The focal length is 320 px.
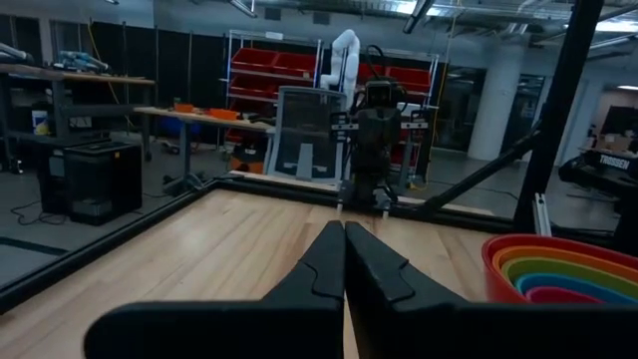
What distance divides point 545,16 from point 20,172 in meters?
6.73

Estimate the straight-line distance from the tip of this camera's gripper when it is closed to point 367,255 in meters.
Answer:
0.03

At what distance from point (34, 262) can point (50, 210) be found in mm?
816

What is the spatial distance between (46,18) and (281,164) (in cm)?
412.1

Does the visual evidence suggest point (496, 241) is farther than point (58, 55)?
No

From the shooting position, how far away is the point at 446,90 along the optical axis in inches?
202.52

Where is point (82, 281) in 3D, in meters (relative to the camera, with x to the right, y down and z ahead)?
(-0.302, 0.125, 0.403)

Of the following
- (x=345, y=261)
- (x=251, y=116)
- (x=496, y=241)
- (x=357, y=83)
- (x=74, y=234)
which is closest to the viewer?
(x=345, y=261)

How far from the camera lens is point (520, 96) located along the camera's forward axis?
5.06 m

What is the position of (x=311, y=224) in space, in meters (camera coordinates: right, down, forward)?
(-0.020, 0.087, 0.667)

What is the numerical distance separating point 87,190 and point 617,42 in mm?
6732

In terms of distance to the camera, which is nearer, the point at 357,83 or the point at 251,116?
the point at 357,83

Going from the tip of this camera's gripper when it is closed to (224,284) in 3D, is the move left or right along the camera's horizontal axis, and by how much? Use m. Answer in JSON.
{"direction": "left", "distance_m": 0.140}

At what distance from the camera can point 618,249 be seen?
72.1cm

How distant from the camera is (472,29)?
193.26 inches

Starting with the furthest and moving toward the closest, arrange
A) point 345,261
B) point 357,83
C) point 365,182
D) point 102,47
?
1. point 102,47
2. point 357,83
3. point 365,182
4. point 345,261

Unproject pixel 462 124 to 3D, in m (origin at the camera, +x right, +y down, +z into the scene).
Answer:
(2.290, -0.955, 5.236)

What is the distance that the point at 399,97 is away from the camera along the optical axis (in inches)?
23.70

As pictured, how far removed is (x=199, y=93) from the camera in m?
4.34

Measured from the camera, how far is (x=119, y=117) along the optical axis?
12.211 feet

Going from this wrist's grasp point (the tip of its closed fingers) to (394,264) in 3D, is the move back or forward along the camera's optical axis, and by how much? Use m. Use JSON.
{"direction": "back", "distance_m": 0.035}

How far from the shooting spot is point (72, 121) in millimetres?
3299

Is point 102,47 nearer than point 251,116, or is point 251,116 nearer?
point 251,116

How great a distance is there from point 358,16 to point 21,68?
13.666 feet

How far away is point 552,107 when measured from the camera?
0.68m

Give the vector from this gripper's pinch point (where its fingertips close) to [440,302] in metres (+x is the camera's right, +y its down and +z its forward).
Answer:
(0.011, 0.002, -0.052)

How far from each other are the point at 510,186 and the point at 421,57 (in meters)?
2.25
